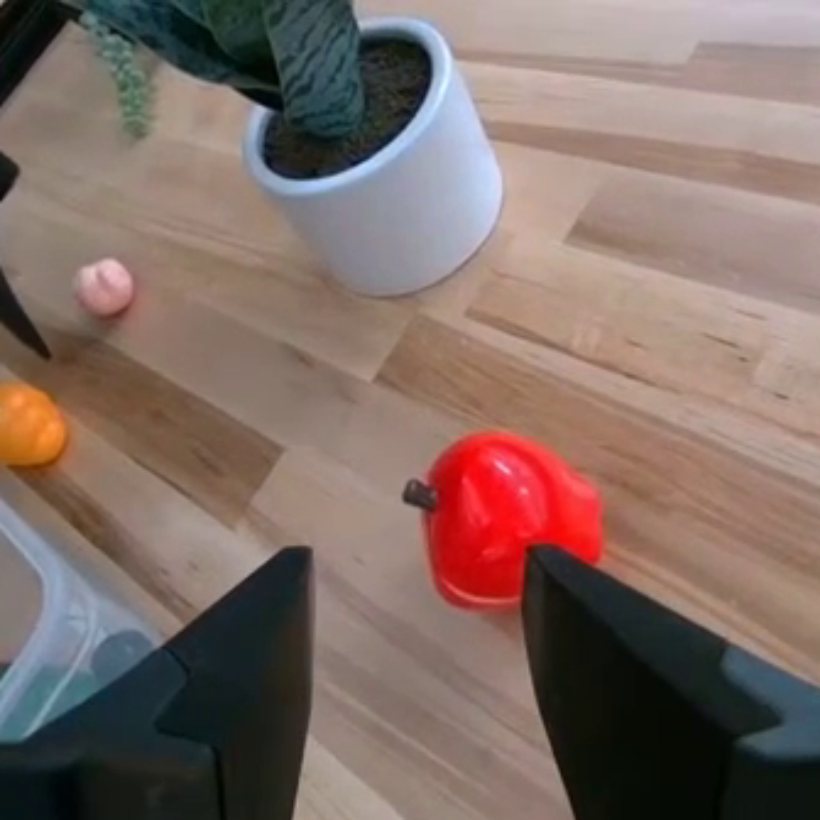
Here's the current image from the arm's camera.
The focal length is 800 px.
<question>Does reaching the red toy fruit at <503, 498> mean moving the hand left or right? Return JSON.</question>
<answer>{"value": "right"}</answer>
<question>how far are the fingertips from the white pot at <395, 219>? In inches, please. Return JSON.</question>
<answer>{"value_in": 9.5}</answer>
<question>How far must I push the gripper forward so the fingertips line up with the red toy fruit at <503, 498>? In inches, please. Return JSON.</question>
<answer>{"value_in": 5.1}</answer>
